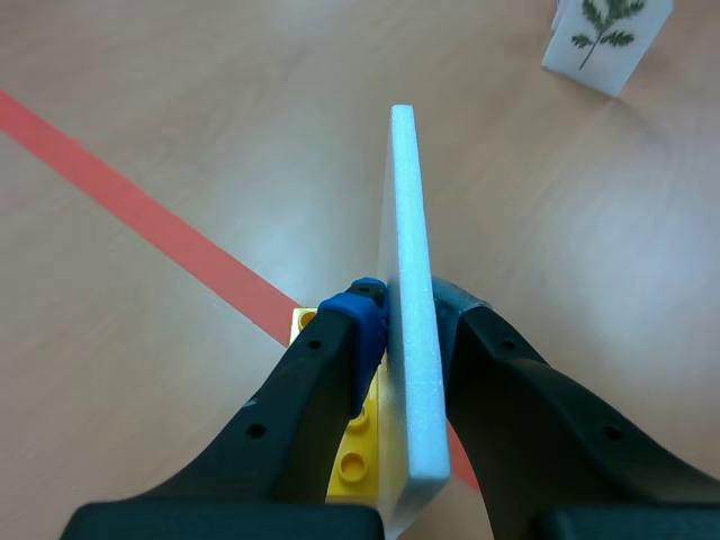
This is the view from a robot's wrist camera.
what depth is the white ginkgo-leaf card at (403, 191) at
Close to 0.114 meters.

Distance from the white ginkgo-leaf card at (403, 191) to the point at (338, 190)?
About 0.138 meters apart.

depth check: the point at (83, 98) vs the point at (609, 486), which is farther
That's the point at (83, 98).

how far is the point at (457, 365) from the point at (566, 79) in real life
Roughly 0.288 meters.

